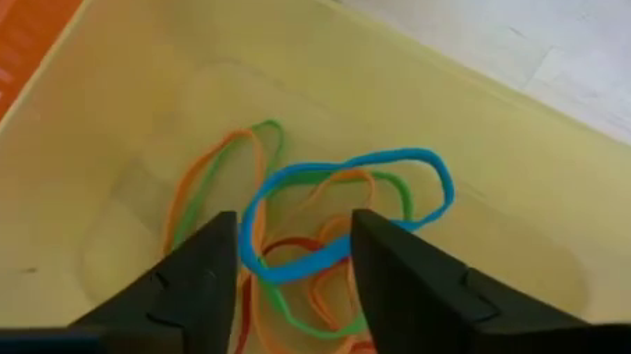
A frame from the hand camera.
In this camera frame, is the yellow tray near (202, 49) above or below where the gripper is pointing, i.e. should it move up or down? up
How far ahead of the fingertips is the yellow tray near (202, 49), measured along the gripper's pointing direction? approximately 9.7 cm
What lateral offset do the fingertips have to make up to be aligned with the yellow tray near (202, 49)? 3.6 cm left
